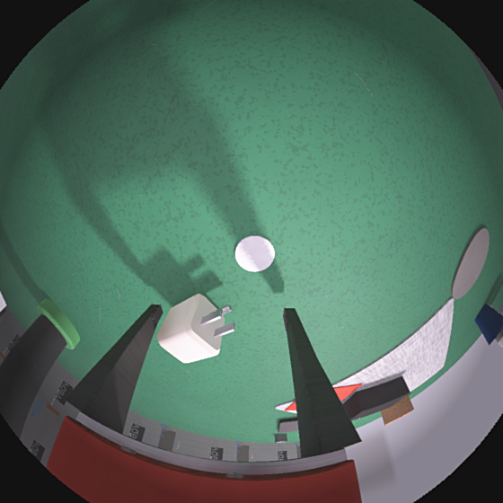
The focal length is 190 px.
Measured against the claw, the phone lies right.
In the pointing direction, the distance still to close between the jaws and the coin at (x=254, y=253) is 1 cm.
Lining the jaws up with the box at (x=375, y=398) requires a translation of 23 cm to the right and 21 cm down.
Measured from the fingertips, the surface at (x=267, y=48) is 17 cm away.
